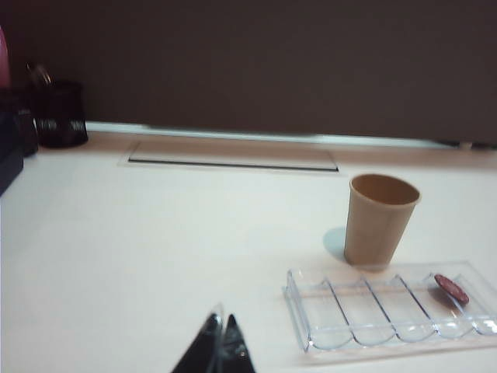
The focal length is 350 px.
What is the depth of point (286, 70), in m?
0.656
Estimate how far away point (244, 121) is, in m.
0.703
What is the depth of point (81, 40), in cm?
61.0
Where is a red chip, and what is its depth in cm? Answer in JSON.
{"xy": [444, 283], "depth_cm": 36.9}
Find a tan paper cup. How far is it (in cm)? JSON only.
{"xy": [389, 215], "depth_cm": 35.1}
